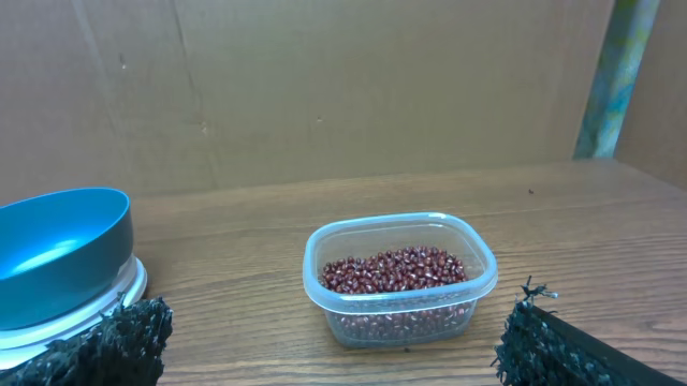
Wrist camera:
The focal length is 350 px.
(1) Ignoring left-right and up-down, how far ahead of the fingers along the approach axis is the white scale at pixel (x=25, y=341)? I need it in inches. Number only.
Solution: 5.4
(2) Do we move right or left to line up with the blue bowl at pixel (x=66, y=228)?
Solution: left
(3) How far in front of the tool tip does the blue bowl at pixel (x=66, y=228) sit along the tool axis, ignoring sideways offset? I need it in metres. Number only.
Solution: 0.264
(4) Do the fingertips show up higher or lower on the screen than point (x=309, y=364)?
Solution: higher
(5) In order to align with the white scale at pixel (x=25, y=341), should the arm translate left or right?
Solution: left
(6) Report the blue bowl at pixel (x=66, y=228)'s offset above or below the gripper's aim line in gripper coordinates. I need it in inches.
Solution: 5.1 down
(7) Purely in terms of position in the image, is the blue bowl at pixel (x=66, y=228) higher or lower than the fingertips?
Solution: higher
